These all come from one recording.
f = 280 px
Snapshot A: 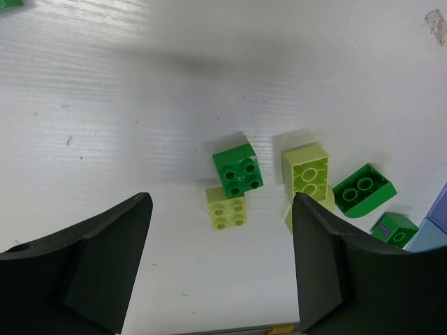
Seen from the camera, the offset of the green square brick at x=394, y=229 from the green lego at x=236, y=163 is 169 mm to the right, 67 mm down and 78 mm forward.
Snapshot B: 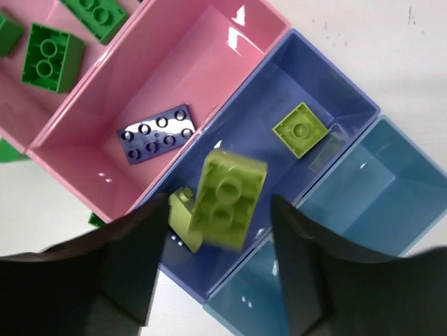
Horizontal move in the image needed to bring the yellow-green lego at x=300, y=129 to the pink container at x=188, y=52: left.
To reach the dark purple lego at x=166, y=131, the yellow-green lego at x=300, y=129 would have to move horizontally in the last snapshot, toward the left.
